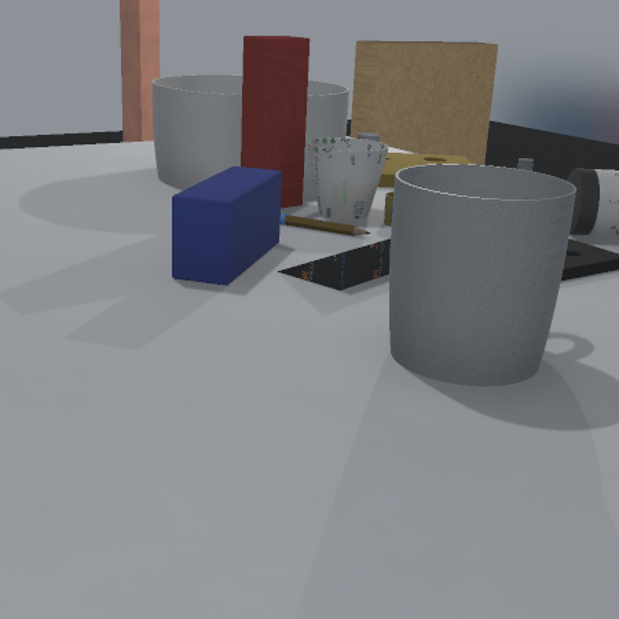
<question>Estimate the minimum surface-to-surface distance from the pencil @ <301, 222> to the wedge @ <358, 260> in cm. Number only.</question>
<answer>4</answer>
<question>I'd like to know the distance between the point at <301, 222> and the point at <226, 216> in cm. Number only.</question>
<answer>18</answer>
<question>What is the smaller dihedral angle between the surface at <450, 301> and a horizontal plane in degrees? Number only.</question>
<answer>87</answer>
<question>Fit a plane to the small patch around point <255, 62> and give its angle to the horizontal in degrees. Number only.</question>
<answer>90</answer>
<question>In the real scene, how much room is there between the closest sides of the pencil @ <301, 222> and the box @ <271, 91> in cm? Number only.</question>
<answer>4</answer>
